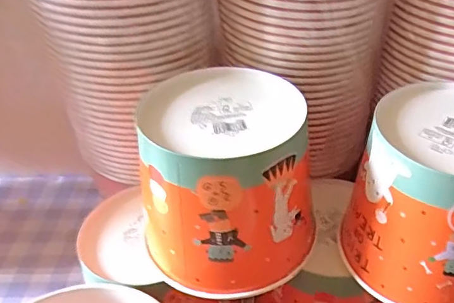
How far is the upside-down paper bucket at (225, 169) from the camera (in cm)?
39.3
